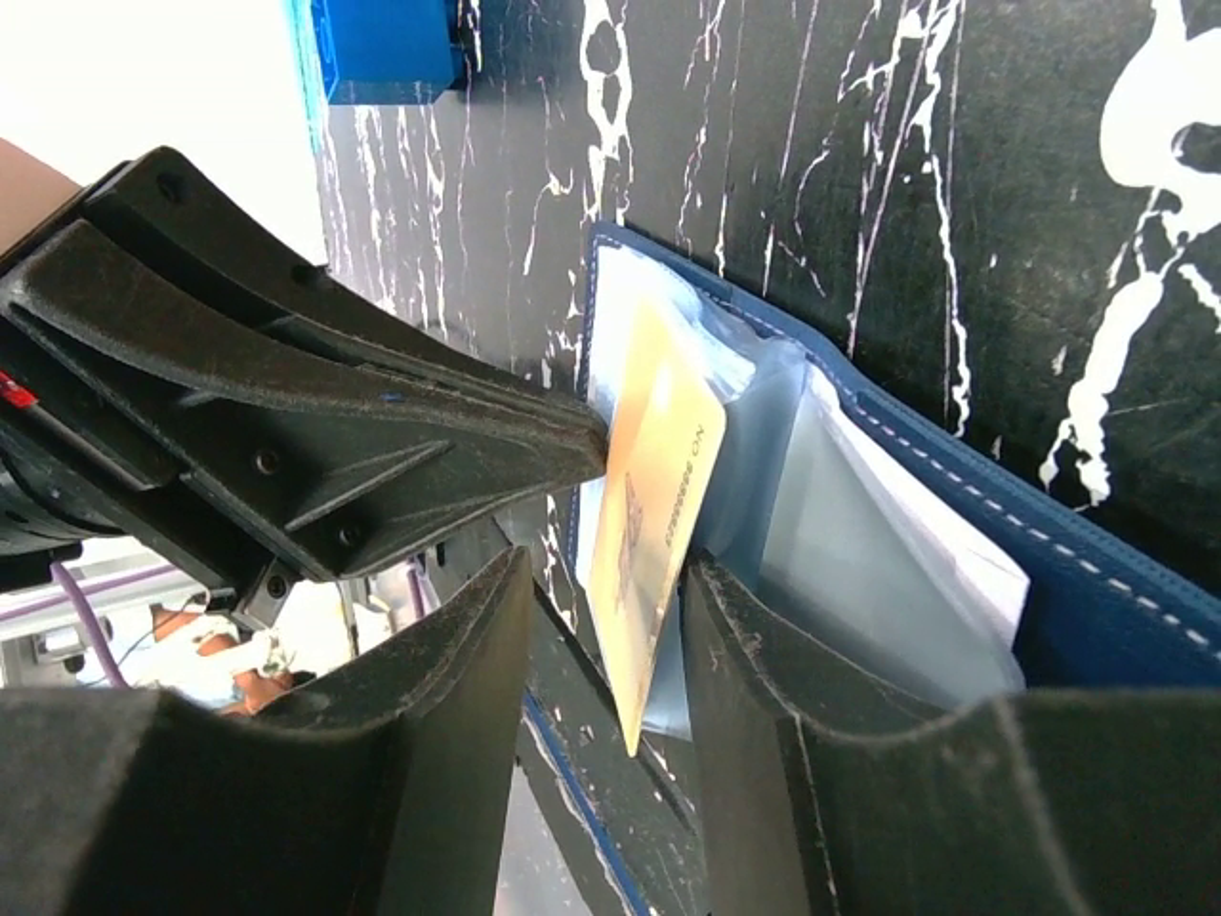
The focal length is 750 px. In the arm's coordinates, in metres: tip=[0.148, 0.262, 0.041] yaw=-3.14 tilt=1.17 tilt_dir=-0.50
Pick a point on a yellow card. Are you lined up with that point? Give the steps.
Yellow card: pixel (668, 430)
Spot straight below the gripper: (639, 556)
Gap right in the picture ≈ 0.004 m
Gap up in the picture ≈ 0.029 m
Picture right, in the arm's axes = (cos(yaw), sin(yaw)) = (cos(-3.14), sin(-3.14)) = (-1.000, -0.002)
Picture up, in the arm's axes = (-sin(yaw), cos(yaw)) = (0.002, -1.000)
Move = gap right · picture right + gap up · picture up = 0.004 · (-1.000, -0.002) + 0.029 · (0.002, -1.000) = (-0.004, -0.029) m
Goal = tip + move = (0.148, 0.262) + (-0.004, -0.029) = (0.144, 0.233) m
Length of the move = √((-0.004)² + (-0.029)²) = 0.029 m
Lined up (within 0.02 m)? 0.029 ≥ 0.02, so no
